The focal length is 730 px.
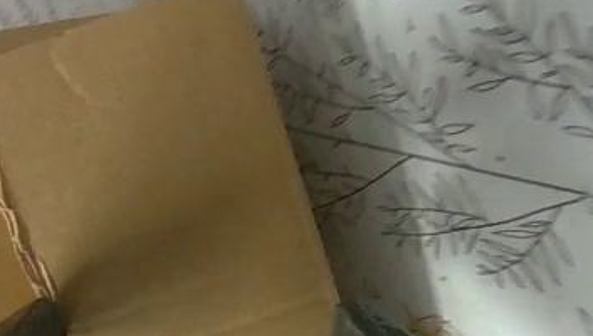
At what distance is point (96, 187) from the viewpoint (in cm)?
13.8

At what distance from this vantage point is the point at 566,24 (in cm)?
12.7

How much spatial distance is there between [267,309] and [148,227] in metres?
0.03

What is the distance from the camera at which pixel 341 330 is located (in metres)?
0.13

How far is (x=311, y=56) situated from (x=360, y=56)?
1.6 centimetres

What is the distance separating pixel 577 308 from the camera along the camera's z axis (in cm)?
14.5

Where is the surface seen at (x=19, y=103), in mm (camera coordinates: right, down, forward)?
(-53, -12, 133)

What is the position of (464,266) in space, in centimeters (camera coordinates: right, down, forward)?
(3.6, 2.2, 16.4)

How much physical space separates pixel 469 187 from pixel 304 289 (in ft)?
0.13

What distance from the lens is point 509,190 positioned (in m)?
0.15

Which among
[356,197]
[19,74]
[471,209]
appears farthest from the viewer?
[356,197]

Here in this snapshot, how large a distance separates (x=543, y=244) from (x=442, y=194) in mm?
24

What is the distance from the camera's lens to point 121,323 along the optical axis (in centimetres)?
14.1

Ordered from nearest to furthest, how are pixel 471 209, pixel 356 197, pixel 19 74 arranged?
1. pixel 19 74
2. pixel 471 209
3. pixel 356 197

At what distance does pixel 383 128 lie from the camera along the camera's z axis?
0.551ft

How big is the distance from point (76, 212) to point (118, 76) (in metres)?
0.03

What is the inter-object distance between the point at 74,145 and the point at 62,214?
14 millimetres

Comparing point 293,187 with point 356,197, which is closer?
point 293,187

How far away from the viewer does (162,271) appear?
0.14 m

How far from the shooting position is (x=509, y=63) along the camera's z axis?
0.14 m

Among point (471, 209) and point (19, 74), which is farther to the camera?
point (471, 209)

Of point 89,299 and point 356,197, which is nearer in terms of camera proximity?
point 89,299

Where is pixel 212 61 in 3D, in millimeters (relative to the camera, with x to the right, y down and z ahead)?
(-17, -21, 143)
